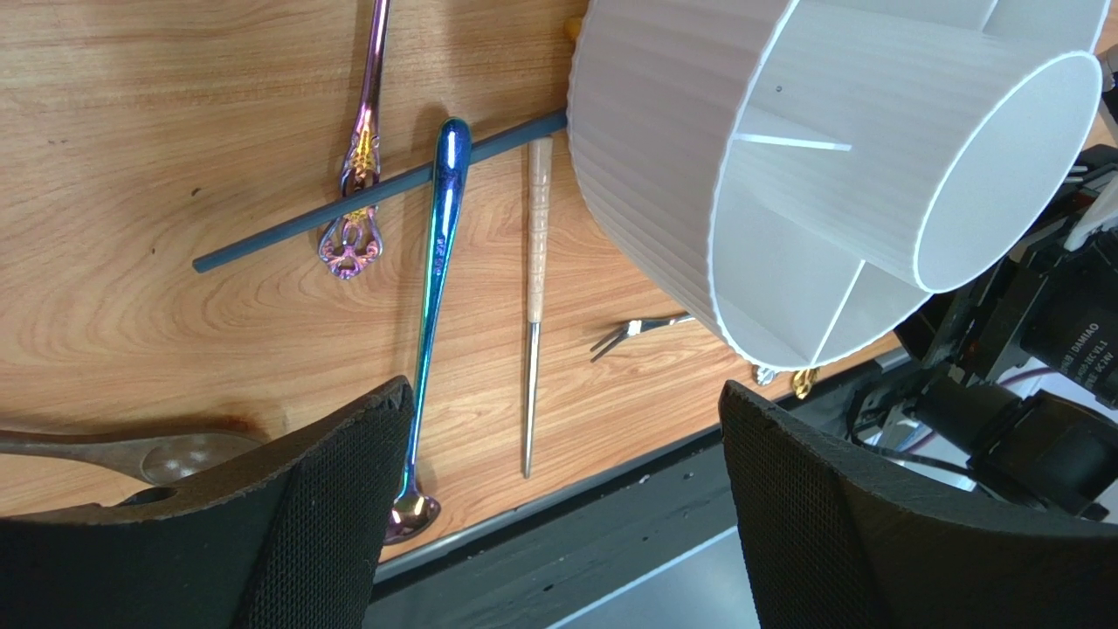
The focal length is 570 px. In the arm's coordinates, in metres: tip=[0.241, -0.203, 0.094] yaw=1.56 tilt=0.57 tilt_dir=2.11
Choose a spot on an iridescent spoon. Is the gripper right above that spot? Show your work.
Iridescent spoon: pixel (434, 302)
Spot straight below the gripper: (452, 254)
Error right in the picture: about -0.012 m
Error up in the picture: about -0.011 m
Picture right, in the arm's axes = (cos(yaw), sin(yaw)) = (cos(1.56), sin(1.56)) = (0.011, 1.000)
Picture up, in the arm's axes = (-sin(yaw), cos(yaw)) = (-1.000, 0.011)
Move = error right * picture right + error up * picture up = -0.012 * (0.011, 1.000) + (-0.011) * (-1.000, 0.011) = (0.011, -0.012) m
Target = tip + move = (0.241, -0.203) + (0.011, -0.012) = (0.252, -0.215) m
Distance to move = sqrt(0.011^2 + (-0.012)^2) = 0.016 m
Lined up (within 0.02 m)? 0.016 < 0.02, so yes
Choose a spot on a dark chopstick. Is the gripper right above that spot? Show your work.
Dark chopstick: pixel (276, 233)
Spot straight below the gripper: (452, 254)
Error right in the picture: about -0.056 m
Error up in the picture: about 0.025 m
Picture right, in the arm's axes = (cos(yaw), sin(yaw)) = (cos(1.56), sin(1.56)) = (0.011, 1.000)
Picture up, in the arm's axes = (-sin(yaw), cos(yaw)) = (-1.000, 0.011)
Move = error right * picture right + error up * picture up = -0.056 * (0.011, 1.000) + 0.025 * (-1.000, 0.011) = (-0.026, -0.056) m
Target = tip + move = (0.241, -0.203) + (-0.026, -0.056) = (0.215, -0.259) m
Distance to move = sqrt((-0.026)^2 + (-0.056)^2) = 0.062 m
Lined up (within 0.02 m)? 0.062 >= 0.02, so no
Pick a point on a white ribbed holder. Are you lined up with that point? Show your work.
White ribbed holder: pixel (683, 171)
Spot straight below the gripper: (452, 254)
Error right in the picture: about 0.036 m
Error up in the picture: about 0.051 m
Picture right, in the arm's axes = (cos(yaw), sin(yaw)) = (cos(1.56), sin(1.56)) = (0.011, 1.000)
Picture up, in the arm's axes = (-sin(yaw), cos(yaw)) = (-1.000, 0.011)
Move = error right * picture right + error up * picture up = 0.036 * (0.011, 1.000) + 0.051 * (-1.000, 0.011) = (-0.051, 0.037) m
Target = tip + move = (0.241, -0.203) + (-0.051, 0.037) = (0.190, -0.166) m
Distance to move = sqrt((-0.051)^2 + 0.037^2) = 0.063 m
Lined up (within 0.02 m)? 0.063 >= 0.02, so no
